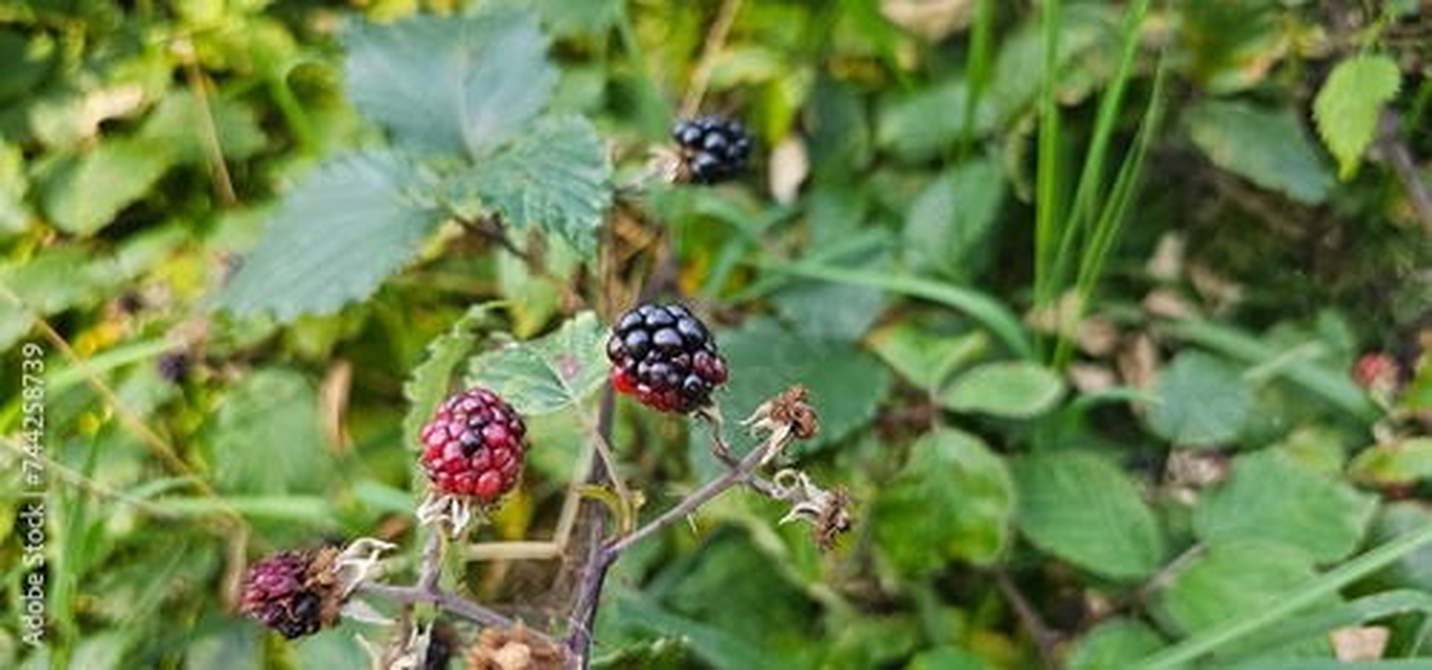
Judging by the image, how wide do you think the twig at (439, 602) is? 0.1 inches
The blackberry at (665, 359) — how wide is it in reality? 0.6 inches
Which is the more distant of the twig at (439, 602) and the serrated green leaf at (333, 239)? the serrated green leaf
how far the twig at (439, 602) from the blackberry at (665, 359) 1.8 inches
